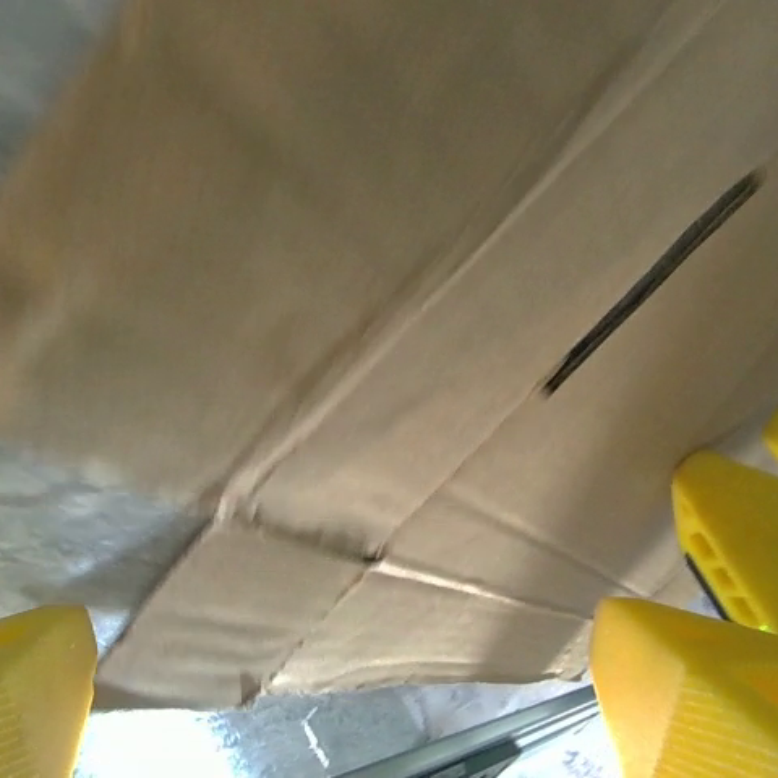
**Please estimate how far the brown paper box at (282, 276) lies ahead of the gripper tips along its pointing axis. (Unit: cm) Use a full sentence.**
In the pointing direction, the distance still to close between the jaws and the brown paper box is 1.3 cm.

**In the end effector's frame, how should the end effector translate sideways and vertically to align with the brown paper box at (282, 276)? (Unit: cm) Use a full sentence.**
Aligning the claw with the brown paper box at (282, 276) in the tool frame takes 0.7 cm left and 4.9 cm up.

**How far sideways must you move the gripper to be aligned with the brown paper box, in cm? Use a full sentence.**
The side-to-side move that centers the gripper on the brown paper box is 0.7 cm left.

